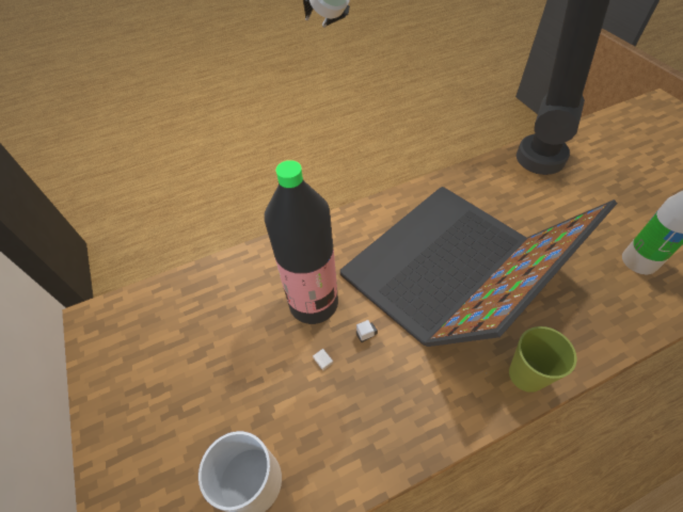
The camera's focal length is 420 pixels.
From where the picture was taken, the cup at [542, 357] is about sixty-four centimetres away.
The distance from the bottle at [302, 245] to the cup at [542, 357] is forty-one centimetres.
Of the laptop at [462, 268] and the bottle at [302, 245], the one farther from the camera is the laptop.
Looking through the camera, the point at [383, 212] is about eighty-six centimetres away.
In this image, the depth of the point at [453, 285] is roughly seventy-four centimetres.
